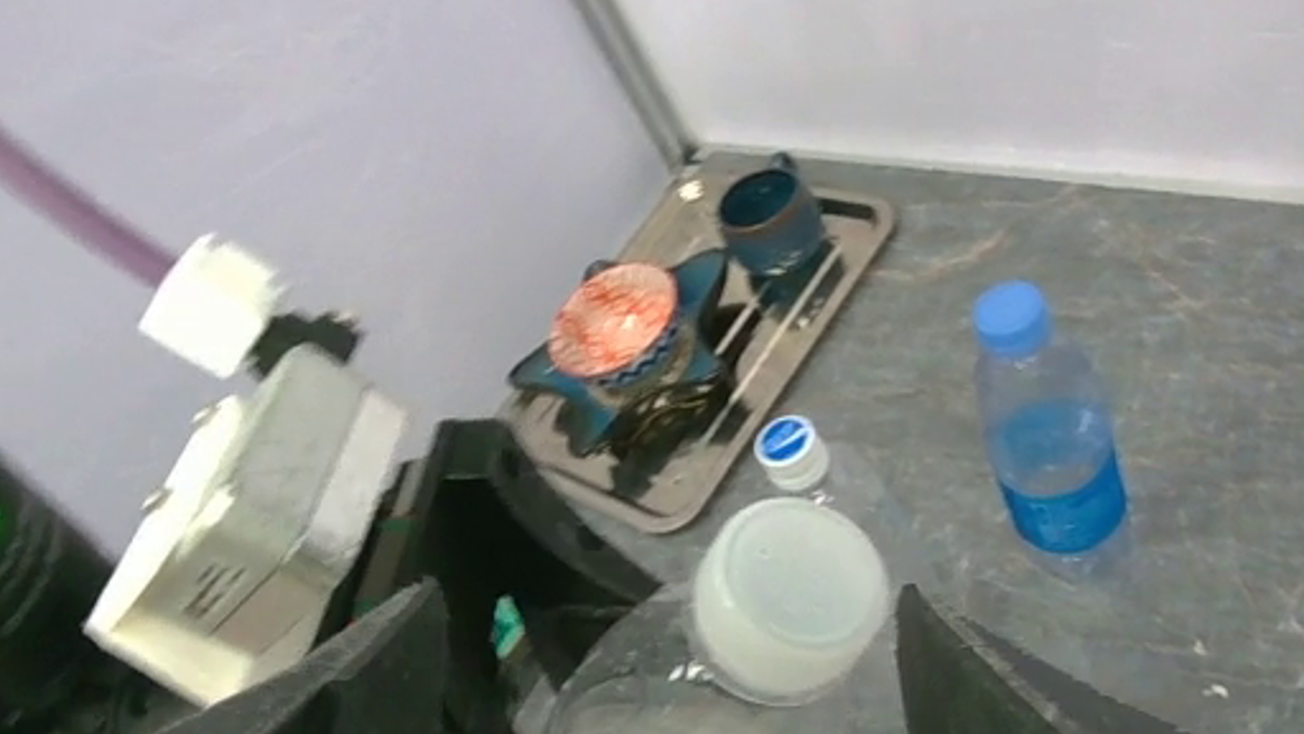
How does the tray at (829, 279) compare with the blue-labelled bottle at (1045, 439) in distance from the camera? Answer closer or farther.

Farther

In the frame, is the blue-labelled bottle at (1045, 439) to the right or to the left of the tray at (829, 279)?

Right

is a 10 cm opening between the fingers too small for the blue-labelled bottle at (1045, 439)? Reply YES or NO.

NO

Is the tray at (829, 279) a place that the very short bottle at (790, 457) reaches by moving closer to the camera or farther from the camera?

Farther

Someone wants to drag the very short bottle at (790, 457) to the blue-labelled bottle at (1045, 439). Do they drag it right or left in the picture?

Right

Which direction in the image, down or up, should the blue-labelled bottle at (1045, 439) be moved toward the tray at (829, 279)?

Up

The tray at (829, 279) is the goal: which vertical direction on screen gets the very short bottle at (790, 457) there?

Up

